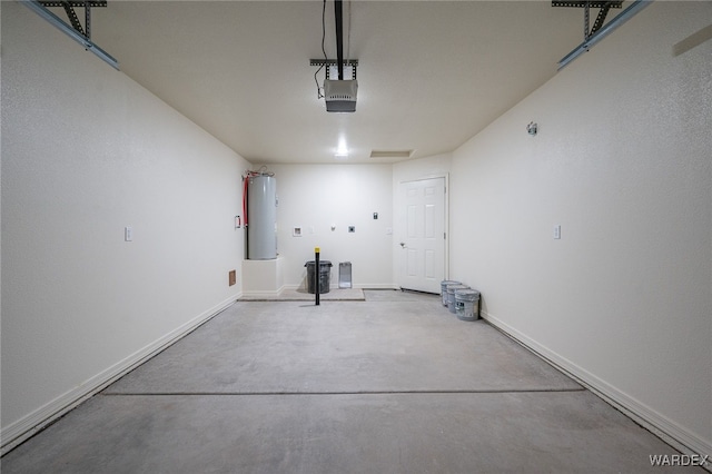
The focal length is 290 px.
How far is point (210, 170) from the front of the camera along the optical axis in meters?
3.92

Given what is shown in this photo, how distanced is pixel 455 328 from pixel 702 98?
108 inches

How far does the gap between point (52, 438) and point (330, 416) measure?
1.55 metres

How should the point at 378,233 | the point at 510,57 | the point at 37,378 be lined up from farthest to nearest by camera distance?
1. the point at 378,233
2. the point at 510,57
3. the point at 37,378

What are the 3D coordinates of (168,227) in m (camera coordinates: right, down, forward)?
(-1.94, -0.10, 2.96)

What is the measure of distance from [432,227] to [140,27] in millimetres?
4388

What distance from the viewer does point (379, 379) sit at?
222 cm

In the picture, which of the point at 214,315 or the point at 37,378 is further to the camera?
the point at 214,315

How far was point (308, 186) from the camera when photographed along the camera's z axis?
5641 mm

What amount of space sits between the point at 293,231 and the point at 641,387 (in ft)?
16.5

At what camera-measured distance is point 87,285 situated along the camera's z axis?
2.04 meters

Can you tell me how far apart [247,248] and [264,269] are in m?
0.56

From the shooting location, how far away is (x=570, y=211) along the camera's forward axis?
2.30 m

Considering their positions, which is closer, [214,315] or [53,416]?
[53,416]

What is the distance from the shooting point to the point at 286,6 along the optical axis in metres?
1.70

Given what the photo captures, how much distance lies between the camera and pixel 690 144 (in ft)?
4.94

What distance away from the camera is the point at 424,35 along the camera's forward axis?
1.95m

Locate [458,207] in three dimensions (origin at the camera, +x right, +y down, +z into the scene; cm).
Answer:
(165, -47, 458)

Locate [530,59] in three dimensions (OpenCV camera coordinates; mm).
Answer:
(1346, -1372, 2211)

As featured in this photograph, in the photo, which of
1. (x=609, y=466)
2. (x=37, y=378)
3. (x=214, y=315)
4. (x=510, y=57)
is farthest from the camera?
(x=214, y=315)

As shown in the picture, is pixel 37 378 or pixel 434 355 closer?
pixel 37 378

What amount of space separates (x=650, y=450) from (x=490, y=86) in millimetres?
2761

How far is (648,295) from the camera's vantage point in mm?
1706
